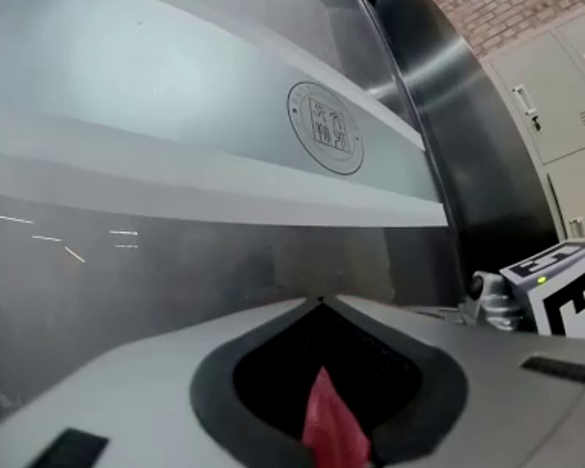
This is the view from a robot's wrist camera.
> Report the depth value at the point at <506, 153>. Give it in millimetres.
407 mm
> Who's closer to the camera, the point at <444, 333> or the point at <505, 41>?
the point at <444, 333>
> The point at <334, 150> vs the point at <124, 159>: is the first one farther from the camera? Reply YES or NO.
YES
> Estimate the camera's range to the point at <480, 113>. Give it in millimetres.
435 mm
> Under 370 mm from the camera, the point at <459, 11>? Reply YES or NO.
NO
